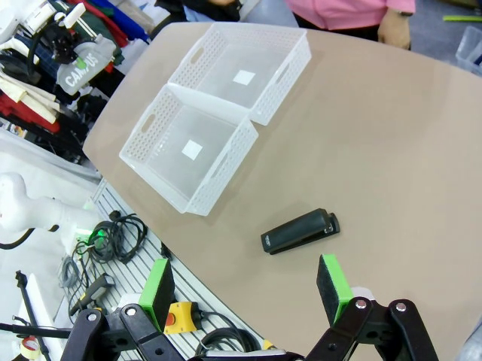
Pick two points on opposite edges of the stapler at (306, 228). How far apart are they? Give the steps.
True span: about 12.1 cm
Edge pixels: (262, 243), (336, 218)
Span in pixels = sqrt((336 - 262)^2 + (243 - 218)^2) = 78 px
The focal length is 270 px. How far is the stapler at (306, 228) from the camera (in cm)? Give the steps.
Depth = focal length * true span / span in pixels = 270 * 12.1 / 78 = 41.9 cm
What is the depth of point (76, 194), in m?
1.96
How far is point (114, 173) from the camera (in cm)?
73.8
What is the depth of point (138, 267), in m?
0.76
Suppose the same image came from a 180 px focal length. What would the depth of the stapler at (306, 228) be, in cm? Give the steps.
Depth = focal length * true span / span in pixels = 180 * 12.1 / 78 = 27.9 cm
